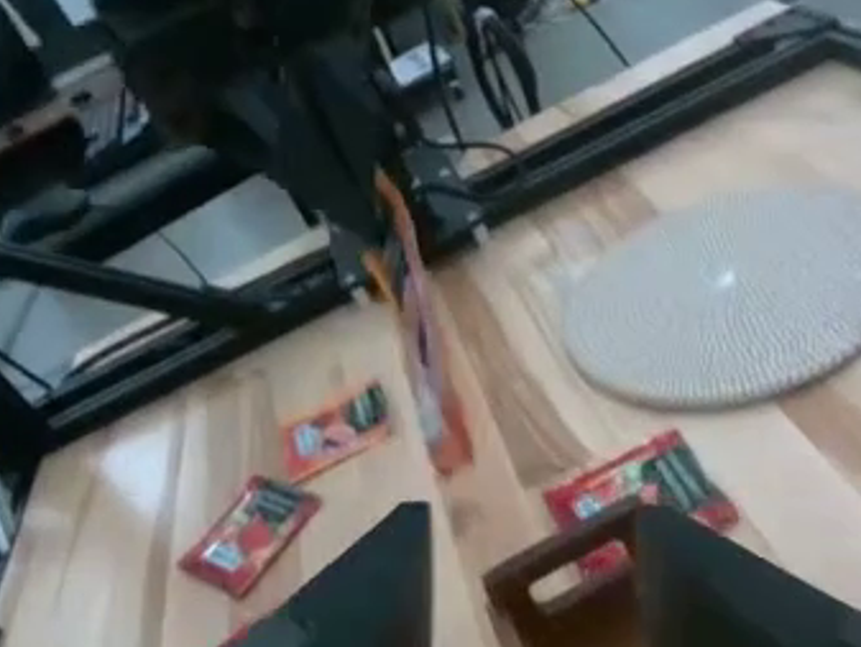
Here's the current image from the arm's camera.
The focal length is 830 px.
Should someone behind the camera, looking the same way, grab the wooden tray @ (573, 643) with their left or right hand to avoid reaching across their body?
right

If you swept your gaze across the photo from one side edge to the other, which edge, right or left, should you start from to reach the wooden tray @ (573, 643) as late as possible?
left

